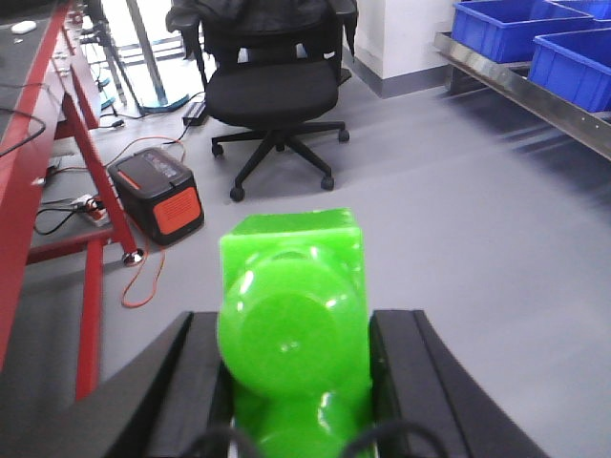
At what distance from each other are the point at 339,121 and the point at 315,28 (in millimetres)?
533

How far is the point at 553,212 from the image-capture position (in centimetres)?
170.8

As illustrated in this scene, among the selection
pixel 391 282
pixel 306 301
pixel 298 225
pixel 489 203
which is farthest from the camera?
pixel 489 203

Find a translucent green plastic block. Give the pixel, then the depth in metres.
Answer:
(291, 323), 0.088 metres

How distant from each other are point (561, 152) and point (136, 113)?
6.872 feet

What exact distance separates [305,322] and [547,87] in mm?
1896

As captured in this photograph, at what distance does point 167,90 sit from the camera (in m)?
2.777

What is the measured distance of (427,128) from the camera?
7.257 ft

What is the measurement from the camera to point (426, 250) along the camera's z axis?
1.619m

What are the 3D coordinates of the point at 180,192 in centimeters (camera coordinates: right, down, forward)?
(-39.4, -5.9, 167.0)

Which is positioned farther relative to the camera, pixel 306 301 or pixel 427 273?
pixel 427 273

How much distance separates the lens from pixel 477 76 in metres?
1.985

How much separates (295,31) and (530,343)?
1423 millimetres

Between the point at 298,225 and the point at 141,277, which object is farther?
the point at 141,277

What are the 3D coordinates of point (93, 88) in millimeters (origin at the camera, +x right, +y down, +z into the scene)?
(-713, -433, 1704)

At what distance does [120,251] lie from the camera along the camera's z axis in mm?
1761

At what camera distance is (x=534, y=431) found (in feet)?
3.739

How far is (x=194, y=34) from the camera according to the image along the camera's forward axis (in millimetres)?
1745
